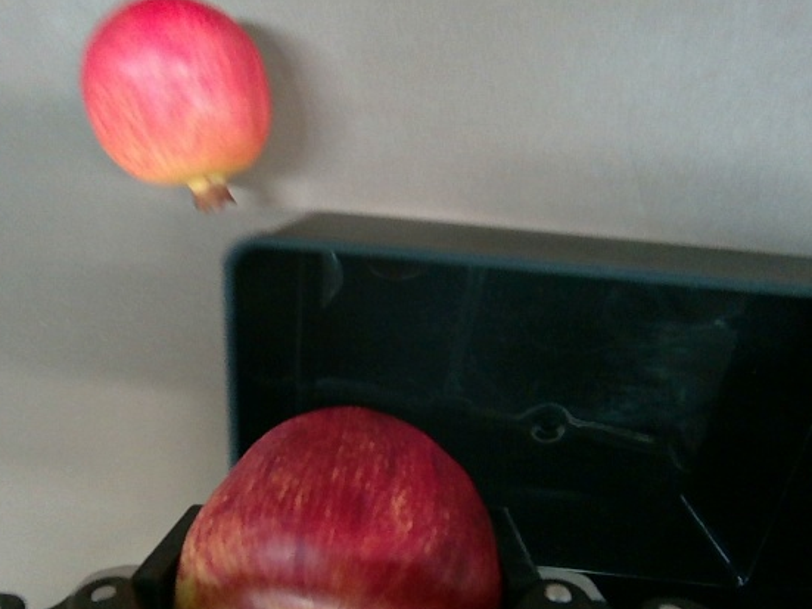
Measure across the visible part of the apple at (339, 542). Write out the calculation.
True size ~ 6.7 cm
Edge pixels: (184, 542), (495, 542)
Apparent size = 495 - 184 = 311 px
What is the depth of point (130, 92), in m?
0.216
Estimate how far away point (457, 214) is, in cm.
29.6
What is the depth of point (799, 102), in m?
0.266
